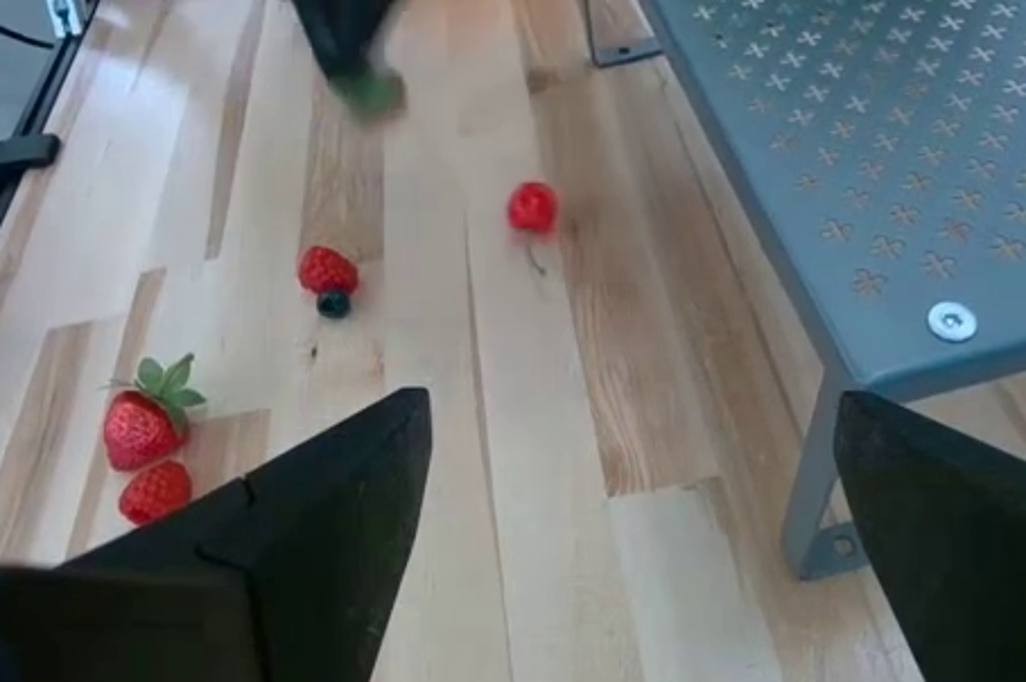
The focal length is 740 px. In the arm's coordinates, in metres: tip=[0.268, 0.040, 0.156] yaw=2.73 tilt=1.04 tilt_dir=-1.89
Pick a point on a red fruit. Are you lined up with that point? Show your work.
Red fruit: pixel (326, 269)
Where the gripper would land, going straight down: (676, 668)
Offset right in the picture ≈ -0.148 m
Offset up in the picture ≈ 0.172 m
Picture right, in the arm's axes = (cos(yaw), sin(yaw)) = (cos(2.73), sin(2.73)) = (-0.916, 0.400)
Picture up, in the arm's axes = (-sin(yaw), cos(yaw)) = (-0.400, -0.916)
Move = offset right × picture right + offset up × picture up = -0.148 × (-0.916, 0.400) + 0.172 × (-0.400, -0.916) = (0.067, -0.217) m
Target = tip + move = (0.268, 0.040) + (0.067, -0.217) = (0.335, -0.177) m
Distance to move = √(0.067² + (-0.217)²) = 0.227 m
Lined up (within 0.02 m)? 0.227 ≥ 0.02, so no
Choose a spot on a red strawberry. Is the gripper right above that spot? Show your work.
Red strawberry: pixel (154, 495)
Where the gripper would land, going straight down: (676, 668)
Offset right in the picture ≈ -0.195 m
Offset up in the picture ≈ 0.062 m
Picture right, in the arm's axes = (cos(yaw), sin(yaw)) = (cos(2.73), sin(2.73)) = (-0.916, 0.400)
Picture up, in the arm's axes = (-sin(yaw), cos(yaw)) = (-0.400, -0.916)
Move = offset right × picture right + offset up × picture up = -0.195 × (-0.916, 0.400) + 0.062 × (-0.400, -0.916) = (0.154, -0.135) m
Target = tip + move = (0.268, 0.040) + (0.154, -0.135) = (0.422, -0.095) m
Distance to move = √(0.154² + (-0.135)²) = 0.205 m
Lined up (within 0.02 m)? 0.205 ≥ 0.02, so no
